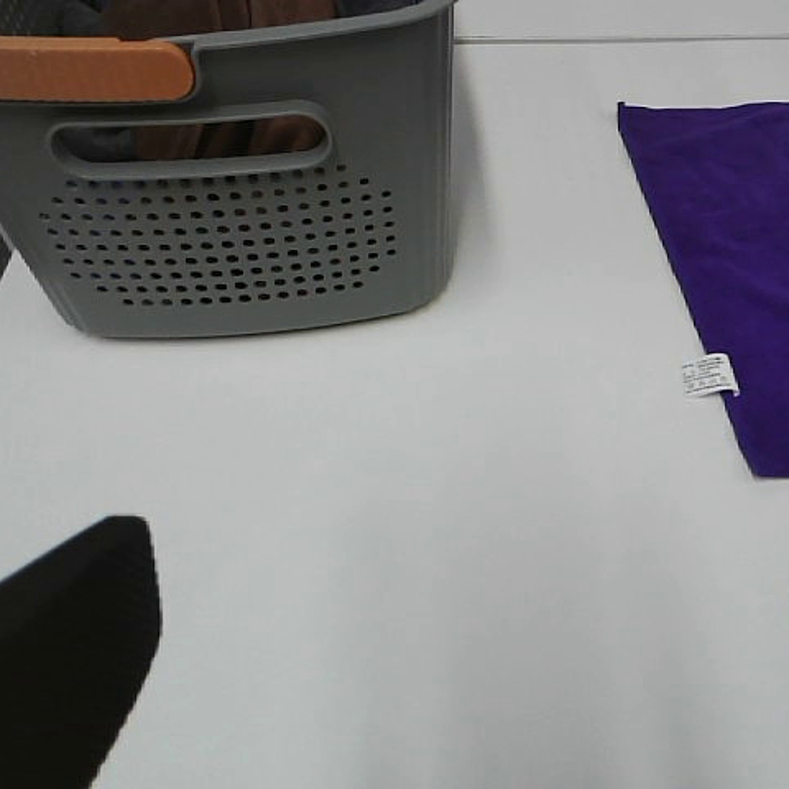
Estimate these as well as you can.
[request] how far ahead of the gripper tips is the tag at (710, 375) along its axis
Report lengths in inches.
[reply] 12.5 in
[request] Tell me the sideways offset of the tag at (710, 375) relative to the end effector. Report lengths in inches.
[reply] right 5.2 in
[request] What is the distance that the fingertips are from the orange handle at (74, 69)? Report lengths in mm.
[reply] 287 mm
